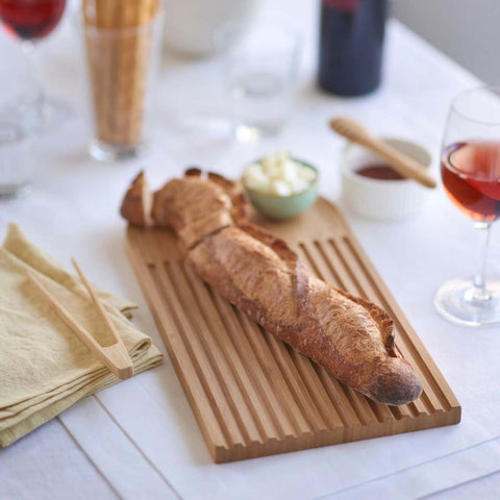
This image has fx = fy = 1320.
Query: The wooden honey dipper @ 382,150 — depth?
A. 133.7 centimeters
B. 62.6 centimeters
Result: A.
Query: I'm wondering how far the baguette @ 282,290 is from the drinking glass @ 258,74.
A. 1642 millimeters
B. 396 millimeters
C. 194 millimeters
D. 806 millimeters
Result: B.
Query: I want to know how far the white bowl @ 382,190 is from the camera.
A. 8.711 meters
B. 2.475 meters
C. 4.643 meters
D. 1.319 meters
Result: D.
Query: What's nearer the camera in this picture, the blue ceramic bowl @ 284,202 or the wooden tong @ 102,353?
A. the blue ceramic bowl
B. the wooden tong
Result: B.
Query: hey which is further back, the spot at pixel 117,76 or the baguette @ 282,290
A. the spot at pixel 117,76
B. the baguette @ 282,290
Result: A.
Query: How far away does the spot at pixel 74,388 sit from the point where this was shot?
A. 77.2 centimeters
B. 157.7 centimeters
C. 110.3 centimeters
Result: C.
